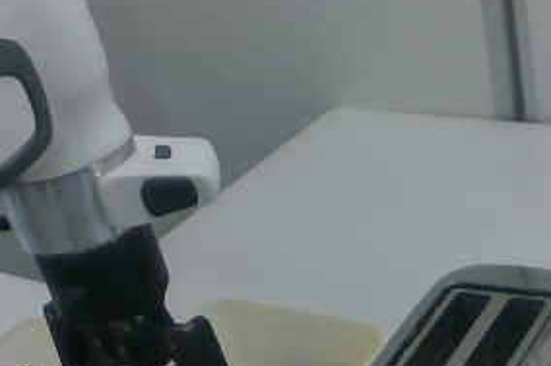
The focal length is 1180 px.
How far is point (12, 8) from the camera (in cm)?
62.0
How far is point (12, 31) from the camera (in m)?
0.622
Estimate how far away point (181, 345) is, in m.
0.711
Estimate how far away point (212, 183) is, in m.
0.690
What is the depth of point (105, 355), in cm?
78.0
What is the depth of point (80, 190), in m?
0.673
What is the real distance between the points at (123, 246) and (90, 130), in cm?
7.6
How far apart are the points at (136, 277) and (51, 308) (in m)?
0.102
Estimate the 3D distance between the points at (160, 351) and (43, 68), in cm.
19.2
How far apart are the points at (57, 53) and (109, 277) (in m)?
0.138
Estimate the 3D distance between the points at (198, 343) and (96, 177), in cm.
12.0
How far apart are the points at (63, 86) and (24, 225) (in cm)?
9.0
